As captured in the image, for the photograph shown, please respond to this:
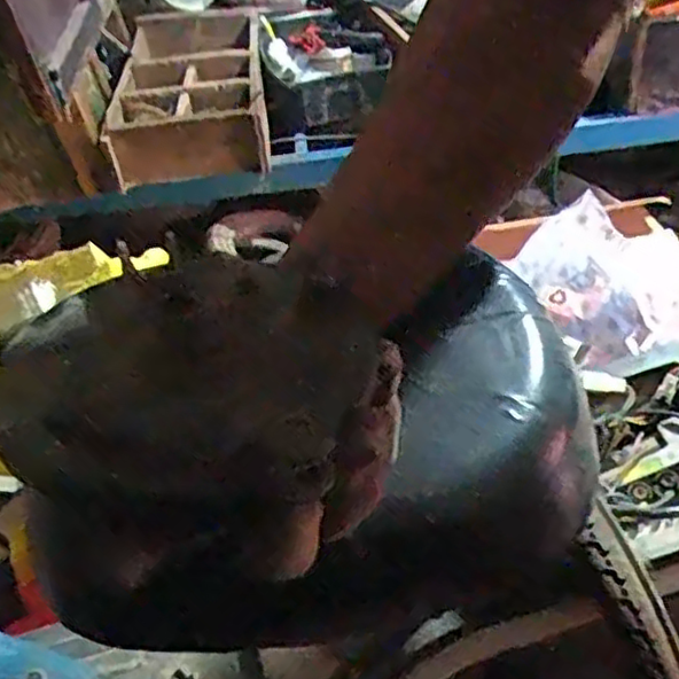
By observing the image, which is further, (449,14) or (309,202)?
(309,202)

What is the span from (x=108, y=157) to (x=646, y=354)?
839mm

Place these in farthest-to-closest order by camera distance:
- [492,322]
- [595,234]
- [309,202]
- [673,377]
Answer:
[309,202] > [595,234] > [673,377] > [492,322]

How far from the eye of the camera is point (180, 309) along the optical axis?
330 millimetres

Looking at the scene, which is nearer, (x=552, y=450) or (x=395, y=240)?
(x=552, y=450)

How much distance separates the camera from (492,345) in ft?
1.219

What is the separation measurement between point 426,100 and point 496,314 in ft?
0.371

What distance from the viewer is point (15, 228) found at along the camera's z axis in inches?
48.51

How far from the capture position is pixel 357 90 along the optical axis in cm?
133.5

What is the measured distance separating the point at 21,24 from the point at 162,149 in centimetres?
32.9

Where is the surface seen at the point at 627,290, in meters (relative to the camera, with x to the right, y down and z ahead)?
(0.414, -0.070, 1.113)

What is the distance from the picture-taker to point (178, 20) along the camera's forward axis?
147.9 centimetres

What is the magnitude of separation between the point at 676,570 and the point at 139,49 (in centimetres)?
127.9

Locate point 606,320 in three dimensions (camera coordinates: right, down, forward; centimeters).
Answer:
(38.7, -2.8, 112.7)

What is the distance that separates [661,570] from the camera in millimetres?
465

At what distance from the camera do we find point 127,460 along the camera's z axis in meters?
0.341

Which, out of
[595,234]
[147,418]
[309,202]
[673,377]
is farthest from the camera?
[309,202]

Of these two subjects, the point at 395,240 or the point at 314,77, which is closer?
the point at 395,240

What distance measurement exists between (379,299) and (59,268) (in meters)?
0.493

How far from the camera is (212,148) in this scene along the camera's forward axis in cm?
121.4

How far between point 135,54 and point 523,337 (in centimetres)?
123.2

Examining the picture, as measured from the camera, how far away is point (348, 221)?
0.377 metres

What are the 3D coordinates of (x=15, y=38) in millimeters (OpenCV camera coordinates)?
(-350, -325, 830)
